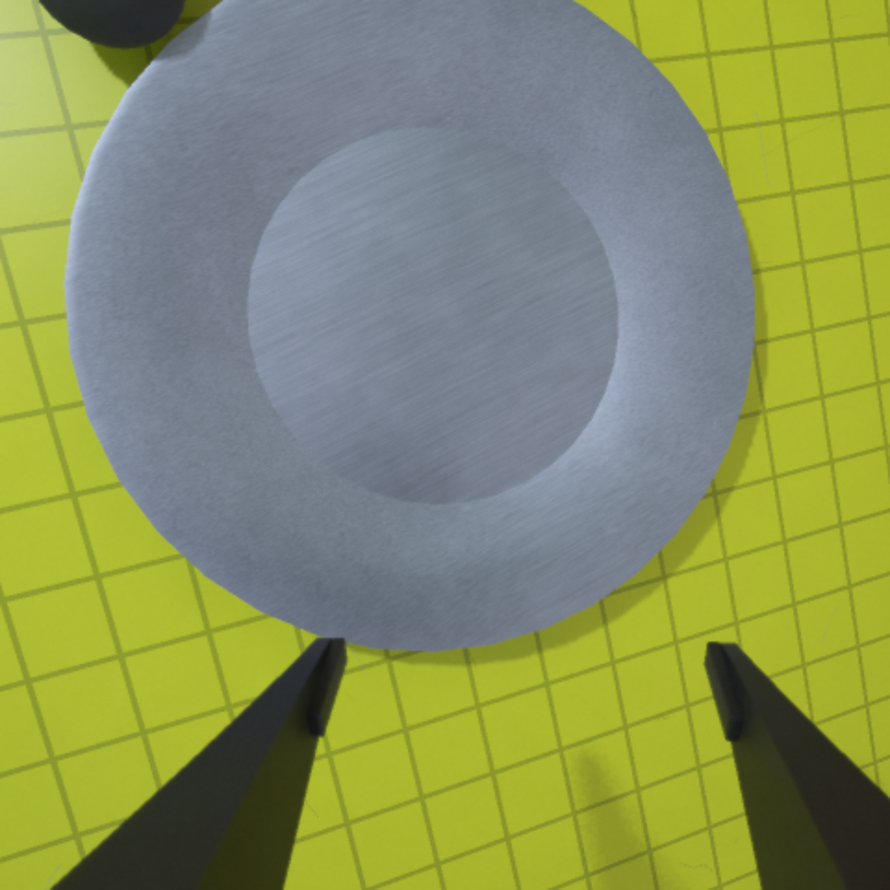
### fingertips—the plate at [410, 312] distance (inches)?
5 in in a straight line.

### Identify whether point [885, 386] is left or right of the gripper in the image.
Right, I think.

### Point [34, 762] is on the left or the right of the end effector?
Point [34, 762]? left.

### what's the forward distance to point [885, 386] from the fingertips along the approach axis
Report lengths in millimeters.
Estimated 167 mm.

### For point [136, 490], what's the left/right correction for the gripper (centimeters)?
11 cm to the left.

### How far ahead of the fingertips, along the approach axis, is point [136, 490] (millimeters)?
That'd be 75 mm.

